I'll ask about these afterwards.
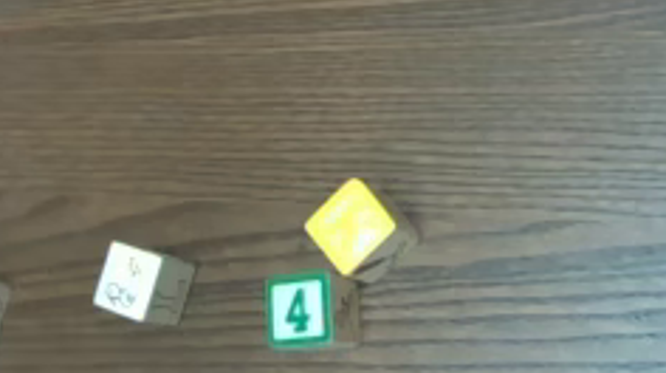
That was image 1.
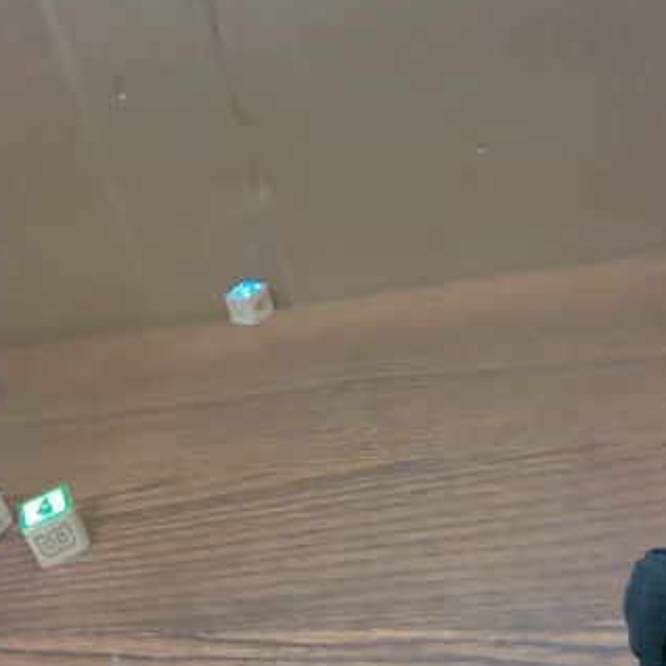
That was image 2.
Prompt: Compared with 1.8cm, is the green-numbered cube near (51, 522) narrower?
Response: no

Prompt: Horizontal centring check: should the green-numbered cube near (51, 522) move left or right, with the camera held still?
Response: right

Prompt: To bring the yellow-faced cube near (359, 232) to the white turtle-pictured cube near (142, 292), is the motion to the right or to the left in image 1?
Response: left

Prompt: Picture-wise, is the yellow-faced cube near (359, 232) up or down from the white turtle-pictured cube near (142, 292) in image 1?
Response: up

